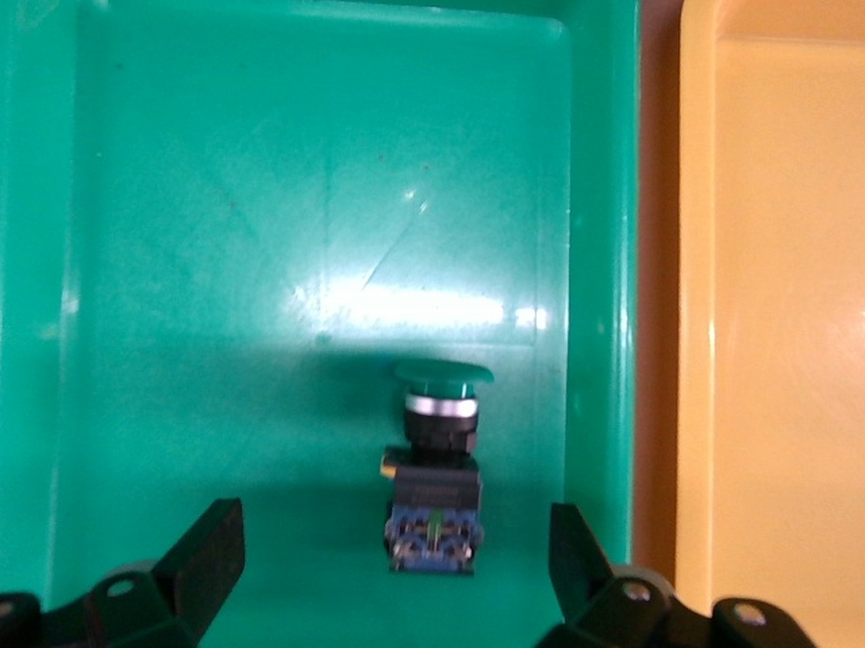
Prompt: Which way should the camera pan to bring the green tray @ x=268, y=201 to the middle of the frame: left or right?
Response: Left

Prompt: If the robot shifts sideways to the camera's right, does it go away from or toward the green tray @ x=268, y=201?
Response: Away from

